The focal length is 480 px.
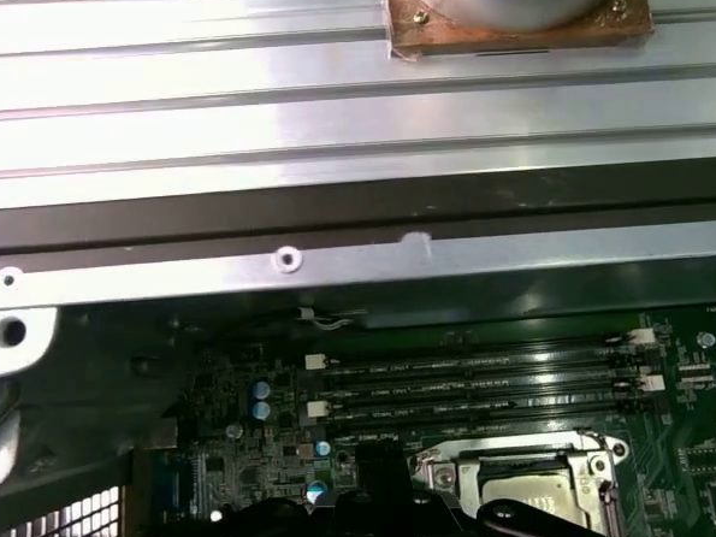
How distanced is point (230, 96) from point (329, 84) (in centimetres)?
5.9

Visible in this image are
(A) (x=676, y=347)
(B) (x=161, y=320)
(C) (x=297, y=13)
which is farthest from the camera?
(C) (x=297, y=13)

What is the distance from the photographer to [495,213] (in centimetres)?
8.6

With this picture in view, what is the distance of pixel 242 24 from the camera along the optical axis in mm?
295

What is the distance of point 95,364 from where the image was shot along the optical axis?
117 mm

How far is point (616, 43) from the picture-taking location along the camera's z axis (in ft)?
0.952

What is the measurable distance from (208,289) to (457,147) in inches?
8.80

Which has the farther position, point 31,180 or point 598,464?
point 31,180

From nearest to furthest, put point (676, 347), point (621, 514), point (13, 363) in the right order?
point (13, 363) → point (621, 514) → point (676, 347)

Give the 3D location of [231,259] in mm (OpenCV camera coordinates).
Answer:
(-22, -2, 85)

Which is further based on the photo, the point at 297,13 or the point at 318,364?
the point at 297,13

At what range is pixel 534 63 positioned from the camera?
0.289m

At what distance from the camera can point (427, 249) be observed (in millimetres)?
85

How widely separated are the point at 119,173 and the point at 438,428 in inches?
8.79

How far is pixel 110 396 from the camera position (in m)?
0.128

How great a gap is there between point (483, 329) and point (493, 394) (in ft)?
0.100

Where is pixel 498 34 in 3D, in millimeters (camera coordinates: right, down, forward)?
(83, -139, 284)

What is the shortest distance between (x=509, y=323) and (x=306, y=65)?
191 millimetres

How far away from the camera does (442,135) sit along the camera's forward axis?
0.279 metres

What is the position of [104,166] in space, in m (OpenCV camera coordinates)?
(-0.147, -0.059, 0.275)

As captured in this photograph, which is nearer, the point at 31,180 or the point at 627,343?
the point at 627,343

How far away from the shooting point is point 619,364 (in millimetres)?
222

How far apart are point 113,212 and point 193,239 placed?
0.016 metres
